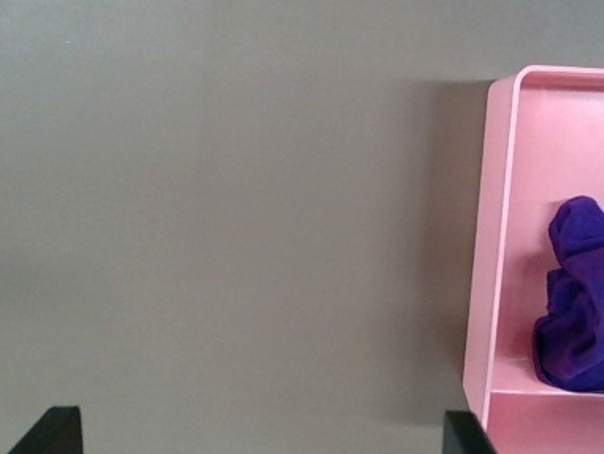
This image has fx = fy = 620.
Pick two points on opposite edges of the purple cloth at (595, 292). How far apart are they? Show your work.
Real size ≈ 17.2 cm
Edge pixels: (586, 391), (603, 212)
Size in pixels = √((603 − 586)² + (391 − 212)²) = 180 px
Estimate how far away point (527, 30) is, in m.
0.539
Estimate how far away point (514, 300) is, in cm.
58.7
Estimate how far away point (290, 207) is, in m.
0.570
